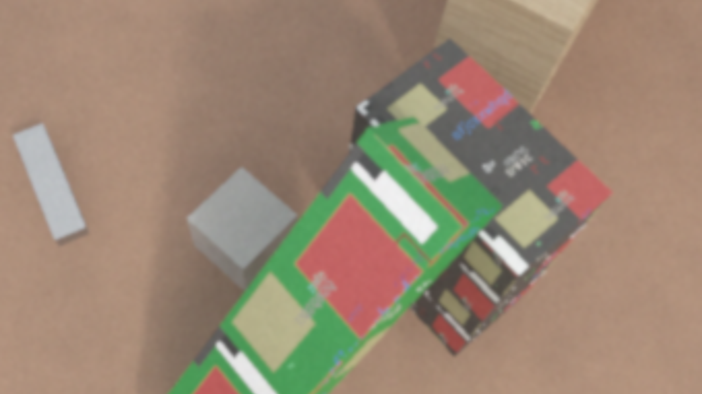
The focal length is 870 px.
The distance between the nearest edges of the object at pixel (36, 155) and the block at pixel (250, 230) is 5.2 centimeters.
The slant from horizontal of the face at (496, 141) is 0 deg.
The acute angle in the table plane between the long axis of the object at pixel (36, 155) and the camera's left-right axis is 63 deg.
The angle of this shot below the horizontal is 66 deg.
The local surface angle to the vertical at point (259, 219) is 90 deg.
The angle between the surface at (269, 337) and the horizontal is 51 deg.
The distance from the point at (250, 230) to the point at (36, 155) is 12.3 centimeters.
